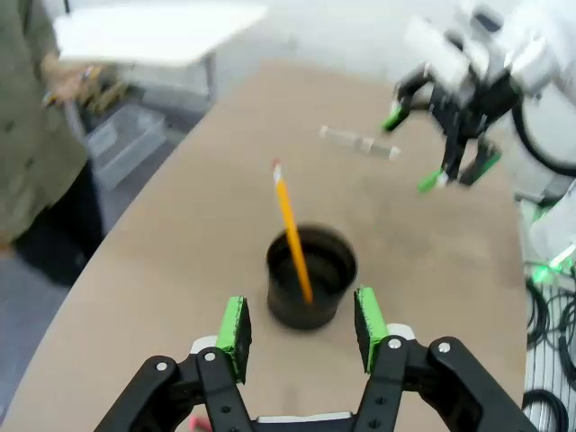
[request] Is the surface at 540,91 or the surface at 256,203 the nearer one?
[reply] The surface at 540,91
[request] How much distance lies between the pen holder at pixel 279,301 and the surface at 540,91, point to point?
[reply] About 33.7 centimetres
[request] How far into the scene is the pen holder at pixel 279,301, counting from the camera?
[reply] About 30.7 centimetres
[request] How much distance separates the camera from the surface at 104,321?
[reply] About 33.1 centimetres
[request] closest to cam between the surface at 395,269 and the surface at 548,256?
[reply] The surface at 395,269
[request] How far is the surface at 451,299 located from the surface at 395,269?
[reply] About 8.5 centimetres
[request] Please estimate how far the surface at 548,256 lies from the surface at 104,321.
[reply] About 81.6 centimetres
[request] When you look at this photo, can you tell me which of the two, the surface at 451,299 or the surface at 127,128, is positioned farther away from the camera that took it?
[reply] The surface at 127,128
